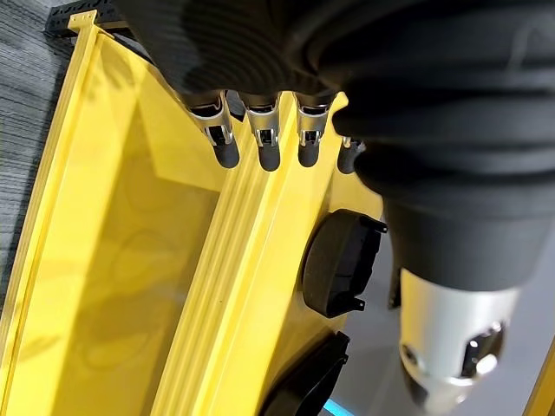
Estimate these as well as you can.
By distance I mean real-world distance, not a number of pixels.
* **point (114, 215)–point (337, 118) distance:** 50.9 cm
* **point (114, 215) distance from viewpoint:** 47.2 cm
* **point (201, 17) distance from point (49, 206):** 44.8 cm
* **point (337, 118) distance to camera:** 6.5 cm
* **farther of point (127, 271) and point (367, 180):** point (127, 271)
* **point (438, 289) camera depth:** 6.4 cm
